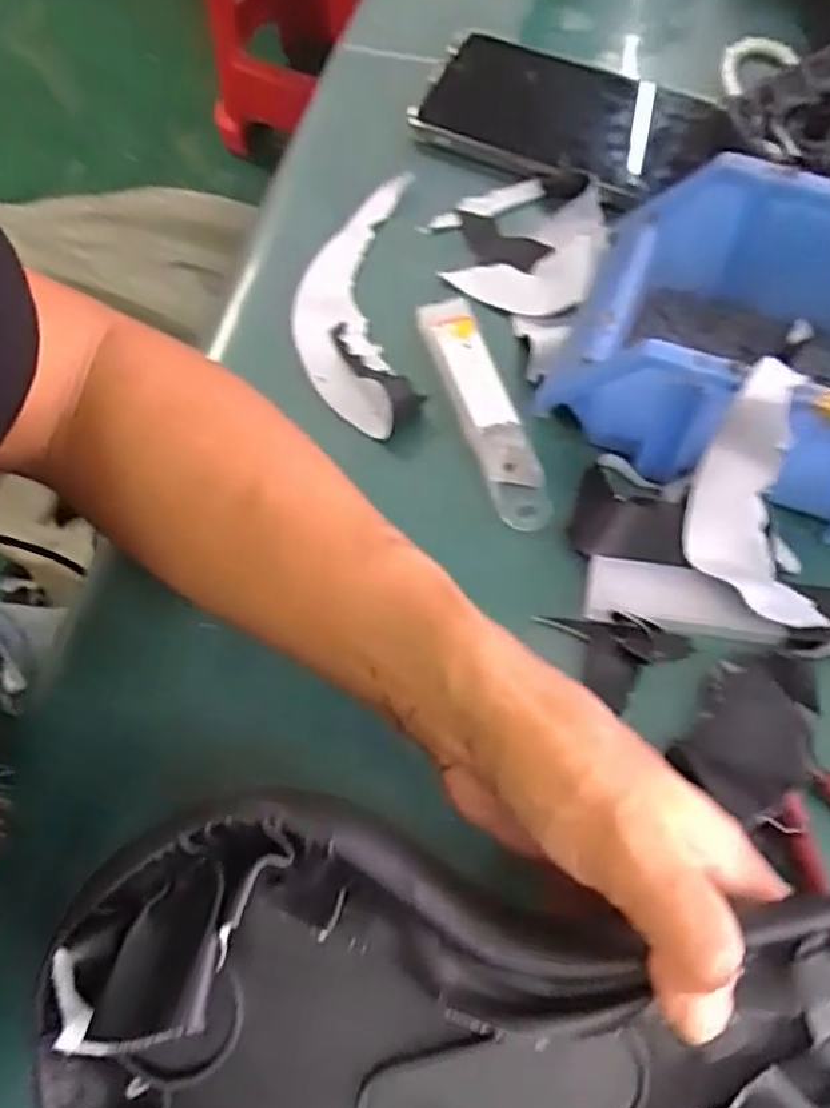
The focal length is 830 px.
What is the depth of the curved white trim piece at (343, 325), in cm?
41.3
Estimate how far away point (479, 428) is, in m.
0.380
